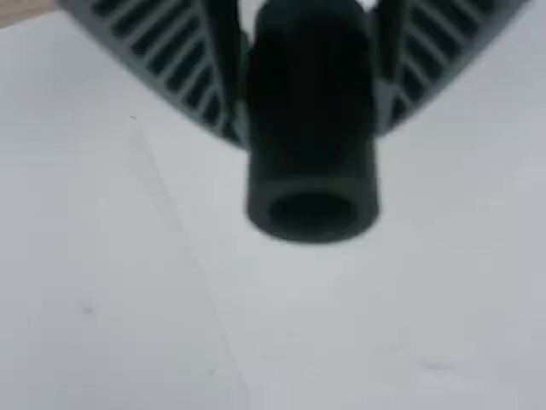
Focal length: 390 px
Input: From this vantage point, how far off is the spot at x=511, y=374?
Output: 25.4 cm.
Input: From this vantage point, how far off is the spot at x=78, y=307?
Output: 30.9 cm.
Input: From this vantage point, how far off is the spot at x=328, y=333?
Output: 27.3 cm.
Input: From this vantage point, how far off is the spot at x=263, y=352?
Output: 28.5 cm.
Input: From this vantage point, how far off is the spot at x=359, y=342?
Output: 27.0 cm.
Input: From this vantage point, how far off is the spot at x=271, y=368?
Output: 28.5 cm.
